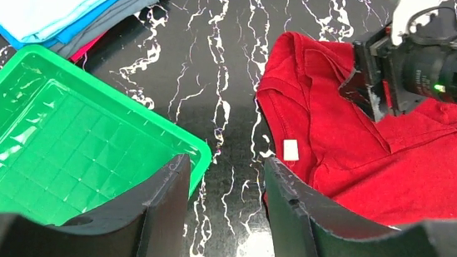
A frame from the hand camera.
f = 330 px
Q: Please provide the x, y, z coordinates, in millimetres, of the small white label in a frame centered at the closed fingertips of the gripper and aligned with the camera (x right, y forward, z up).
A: (77, 264, -4)
